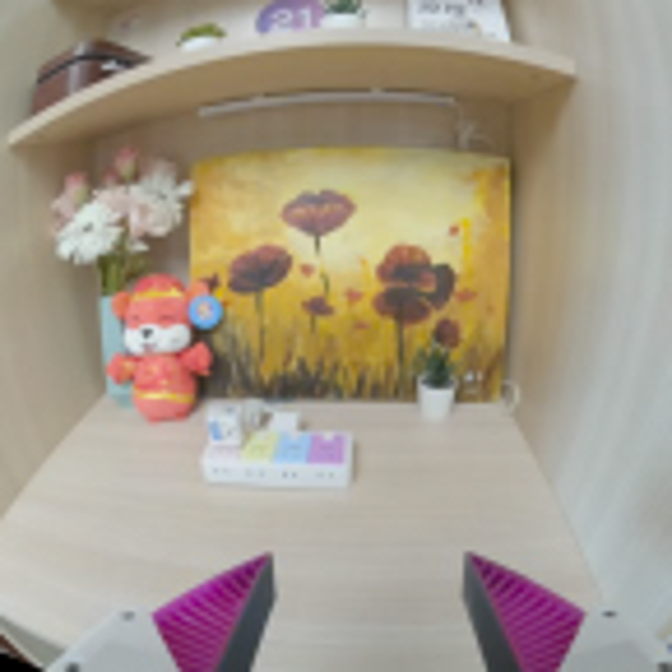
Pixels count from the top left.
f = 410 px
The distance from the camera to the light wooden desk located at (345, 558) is 36cm.
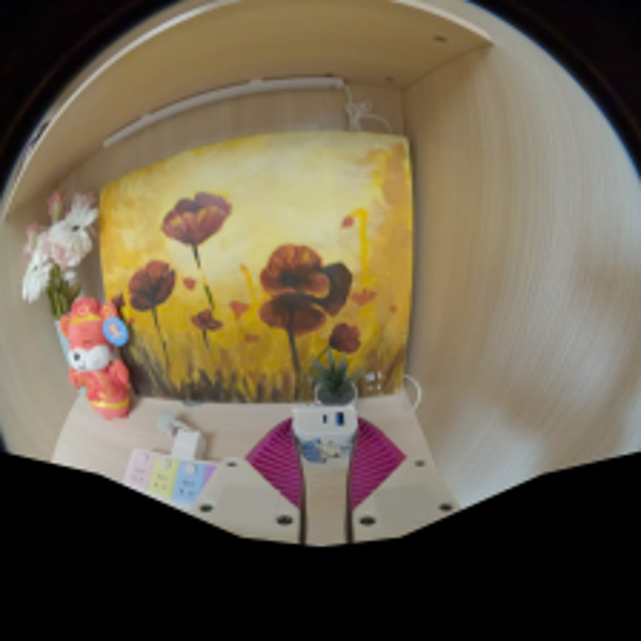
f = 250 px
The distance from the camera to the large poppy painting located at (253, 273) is 31cm.
